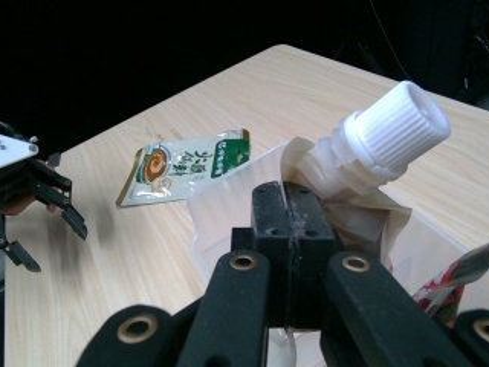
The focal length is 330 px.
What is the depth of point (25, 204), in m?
0.389
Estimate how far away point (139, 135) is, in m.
0.581
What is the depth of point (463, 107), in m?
0.430
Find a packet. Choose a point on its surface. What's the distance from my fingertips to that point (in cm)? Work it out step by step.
Where the fingertips would meet: pixel (273, 203), depth ~ 11.2 cm
Packet: pixel (176, 164), depth ~ 47.2 cm
Ahead = object depth - fingertip depth = 47.2 - 11.2 = 36.0 cm
Right of the fingertips ~ -10.9 cm
Down from the fingertips ~ -3.4 cm
Straight-line distance = sqrt(ahead**2 + right**2 + down**2) = sqrt(36.0**2 + (-10.9)**2 + (-3.4)**2) = 37.8 cm
